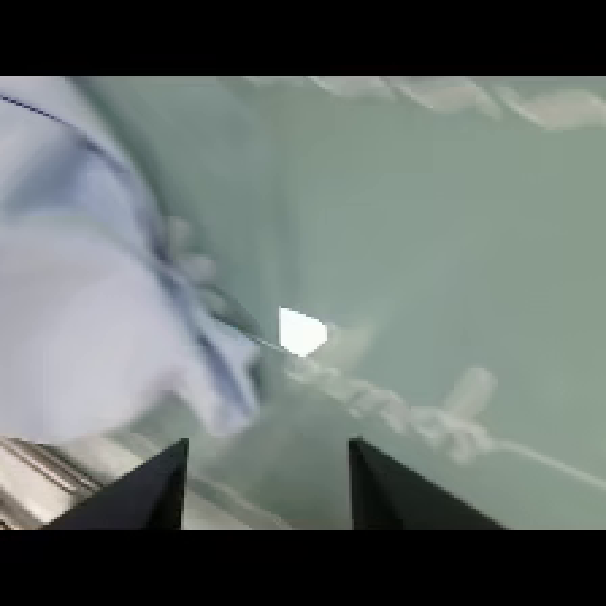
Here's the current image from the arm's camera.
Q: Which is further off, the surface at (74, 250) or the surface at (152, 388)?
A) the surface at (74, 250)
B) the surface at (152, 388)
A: B) the surface at (152, 388)
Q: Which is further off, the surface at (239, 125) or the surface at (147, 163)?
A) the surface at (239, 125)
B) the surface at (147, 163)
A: B) the surface at (147, 163)
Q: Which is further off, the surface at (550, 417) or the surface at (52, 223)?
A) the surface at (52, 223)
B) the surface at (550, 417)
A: A) the surface at (52, 223)
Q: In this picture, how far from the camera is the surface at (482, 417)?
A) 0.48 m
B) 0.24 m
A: B) 0.24 m
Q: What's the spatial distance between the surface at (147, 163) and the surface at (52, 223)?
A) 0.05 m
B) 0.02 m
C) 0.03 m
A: A) 0.05 m
